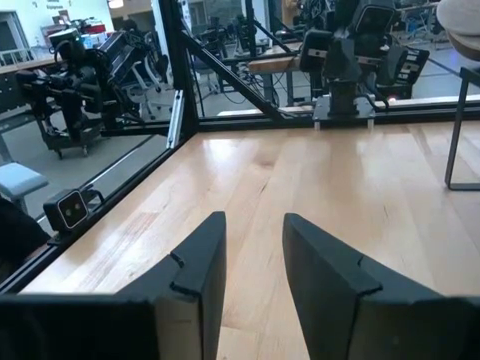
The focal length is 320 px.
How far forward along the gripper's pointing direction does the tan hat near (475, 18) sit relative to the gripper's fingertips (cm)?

23.7 cm

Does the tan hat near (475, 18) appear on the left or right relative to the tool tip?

right

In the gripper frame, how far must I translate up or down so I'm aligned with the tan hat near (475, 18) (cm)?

up by 9.2 cm

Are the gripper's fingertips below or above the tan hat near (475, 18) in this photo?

below

